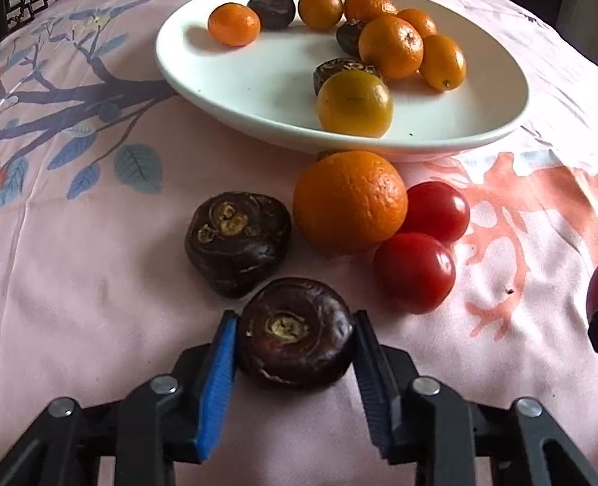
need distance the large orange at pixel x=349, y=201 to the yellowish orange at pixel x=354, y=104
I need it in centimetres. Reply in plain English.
Looks like 5.5 centimeters.

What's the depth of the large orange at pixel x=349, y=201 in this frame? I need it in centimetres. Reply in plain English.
That's 11.9 centimeters.

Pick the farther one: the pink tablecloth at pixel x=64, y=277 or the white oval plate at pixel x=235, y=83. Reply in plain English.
The white oval plate is the more distant one.

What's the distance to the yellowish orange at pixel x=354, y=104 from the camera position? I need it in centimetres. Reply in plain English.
I'd say 14.6 centimeters.

